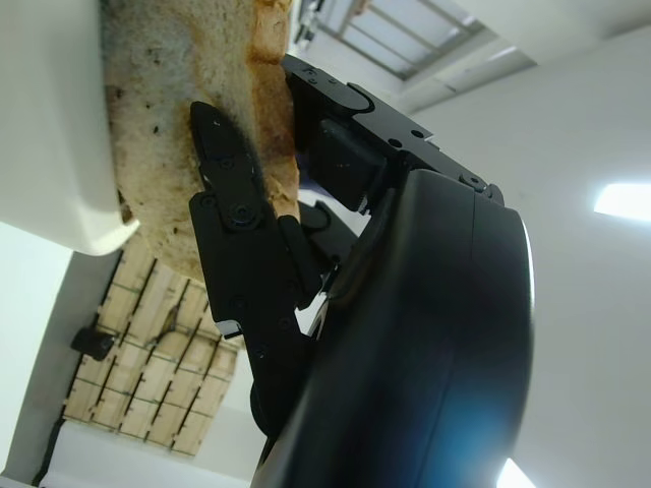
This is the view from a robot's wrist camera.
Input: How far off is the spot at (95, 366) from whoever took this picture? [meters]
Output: 2.665 m.
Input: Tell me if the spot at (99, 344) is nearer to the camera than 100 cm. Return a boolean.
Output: False
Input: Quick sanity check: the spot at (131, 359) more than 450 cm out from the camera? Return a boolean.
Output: False
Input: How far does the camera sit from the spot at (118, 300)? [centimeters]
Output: 267.3 cm.
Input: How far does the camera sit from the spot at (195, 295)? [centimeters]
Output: 278.9 cm.
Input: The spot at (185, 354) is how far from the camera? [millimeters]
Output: 2762 mm.
